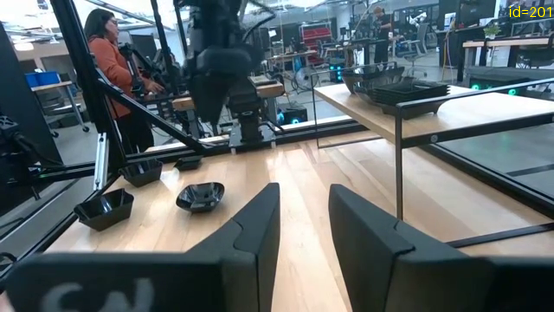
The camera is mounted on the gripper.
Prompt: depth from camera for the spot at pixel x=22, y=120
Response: Approx. 104.4 cm.

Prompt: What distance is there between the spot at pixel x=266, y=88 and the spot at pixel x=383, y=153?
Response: Approx. 39.5 cm.

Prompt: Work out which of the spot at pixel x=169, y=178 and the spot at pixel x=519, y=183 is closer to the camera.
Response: The spot at pixel x=519, y=183.

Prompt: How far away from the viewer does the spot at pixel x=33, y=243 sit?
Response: Approx. 46.8 cm.

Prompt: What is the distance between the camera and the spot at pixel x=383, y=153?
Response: Approx. 63.0 cm.

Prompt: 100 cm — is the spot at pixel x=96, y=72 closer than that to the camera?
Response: Yes.

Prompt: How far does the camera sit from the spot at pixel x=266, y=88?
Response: Approx. 83.9 cm.

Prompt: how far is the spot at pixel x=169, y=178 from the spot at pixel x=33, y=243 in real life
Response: Approx. 26.3 cm.

